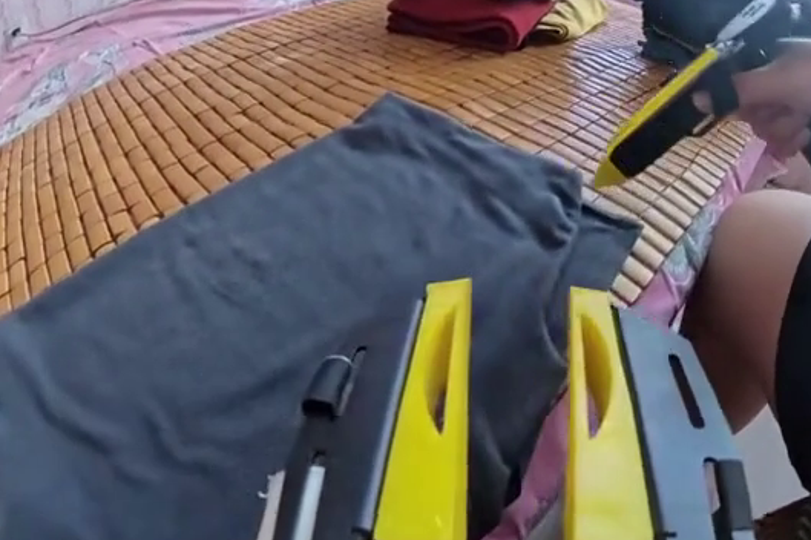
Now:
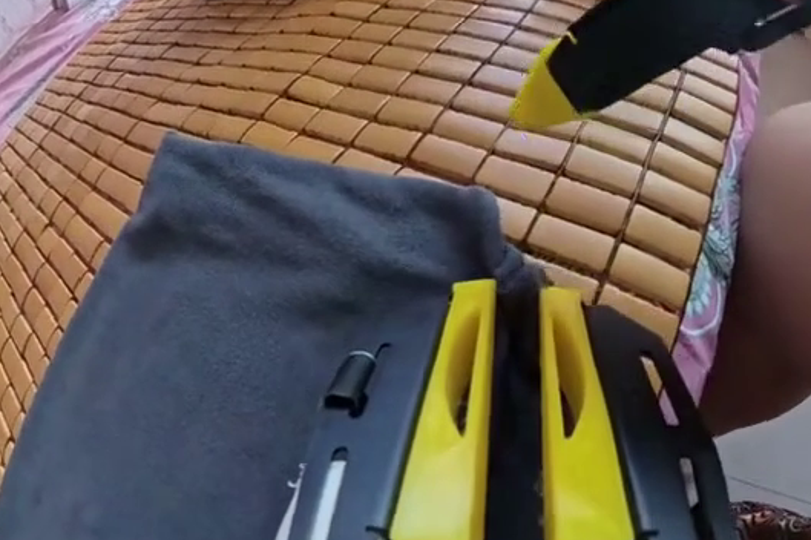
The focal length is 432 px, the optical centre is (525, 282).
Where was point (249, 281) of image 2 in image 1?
[439, 176]
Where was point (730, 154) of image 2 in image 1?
[711, 209]
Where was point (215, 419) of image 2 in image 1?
[401, 226]
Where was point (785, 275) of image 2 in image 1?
[731, 270]
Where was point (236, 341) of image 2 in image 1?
[425, 198]
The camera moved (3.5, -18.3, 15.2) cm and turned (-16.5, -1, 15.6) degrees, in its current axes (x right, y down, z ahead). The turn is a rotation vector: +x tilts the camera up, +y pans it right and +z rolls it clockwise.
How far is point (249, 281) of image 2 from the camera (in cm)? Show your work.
In image 1: (439, 176)
Lens distortion: too large to triangulate
Estimated depth ≈ 20.6 cm
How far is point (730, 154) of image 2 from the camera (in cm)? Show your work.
In image 1: (711, 209)
Lens distortion: too large to triangulate
Estimated depth ≈ 25.8 cm
